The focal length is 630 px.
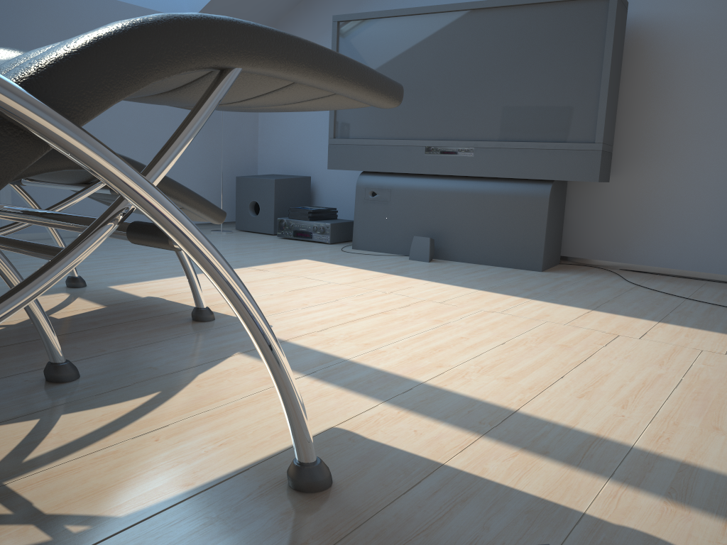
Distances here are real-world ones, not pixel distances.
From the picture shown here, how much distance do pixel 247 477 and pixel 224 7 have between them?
4.19 metres

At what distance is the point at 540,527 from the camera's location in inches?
37.0

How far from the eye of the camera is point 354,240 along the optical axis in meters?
4.00

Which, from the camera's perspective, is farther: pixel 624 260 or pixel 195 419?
pixel 624 260

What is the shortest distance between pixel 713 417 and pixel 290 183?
3.61 meters

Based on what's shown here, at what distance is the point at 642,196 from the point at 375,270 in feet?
5.16

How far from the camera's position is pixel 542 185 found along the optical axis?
3399 mm

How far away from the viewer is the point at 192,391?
4.69ft

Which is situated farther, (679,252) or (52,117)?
(679,252)

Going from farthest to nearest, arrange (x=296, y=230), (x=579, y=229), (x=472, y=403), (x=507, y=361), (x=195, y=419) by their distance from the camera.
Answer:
(x=296, y=230)
(x=579, y=229)
(x=507, y=361)
(x=472, y=403)
(x=195, y=419)

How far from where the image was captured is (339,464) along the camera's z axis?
1.11 m

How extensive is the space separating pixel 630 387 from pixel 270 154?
13.2 feet

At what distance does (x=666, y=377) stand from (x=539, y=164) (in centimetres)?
192

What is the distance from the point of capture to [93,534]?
874 mm

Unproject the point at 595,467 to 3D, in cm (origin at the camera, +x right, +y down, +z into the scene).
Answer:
(42, 35, 114)

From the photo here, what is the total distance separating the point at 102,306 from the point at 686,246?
2.94 metres

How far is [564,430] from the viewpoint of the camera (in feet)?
4.27

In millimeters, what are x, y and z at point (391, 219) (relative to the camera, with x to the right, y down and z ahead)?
(172, -324, 3852)

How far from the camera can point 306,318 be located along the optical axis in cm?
216

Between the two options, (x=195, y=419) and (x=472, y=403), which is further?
(x=472, y=403)

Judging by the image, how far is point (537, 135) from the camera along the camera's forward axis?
3.39m

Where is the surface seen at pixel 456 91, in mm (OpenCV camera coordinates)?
(533, -1031, 3594)

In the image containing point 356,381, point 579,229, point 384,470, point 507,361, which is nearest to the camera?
point 384,470
